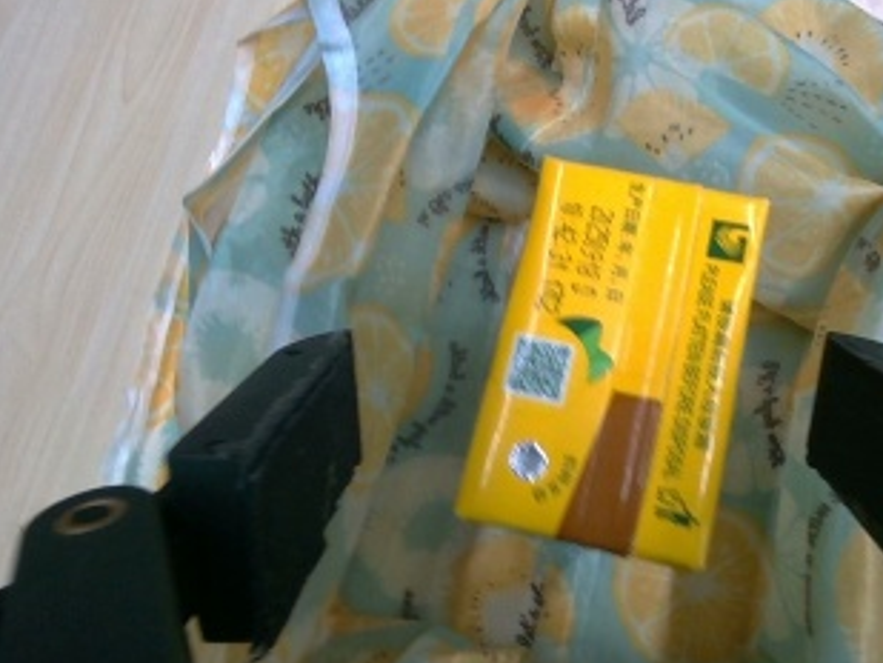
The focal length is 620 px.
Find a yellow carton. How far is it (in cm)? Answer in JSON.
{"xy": [601, 435], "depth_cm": 9.8}
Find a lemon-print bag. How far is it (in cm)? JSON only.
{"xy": [787, 92], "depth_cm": 16.8}
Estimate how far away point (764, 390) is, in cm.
20.1
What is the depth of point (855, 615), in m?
0.13
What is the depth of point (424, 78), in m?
0.15
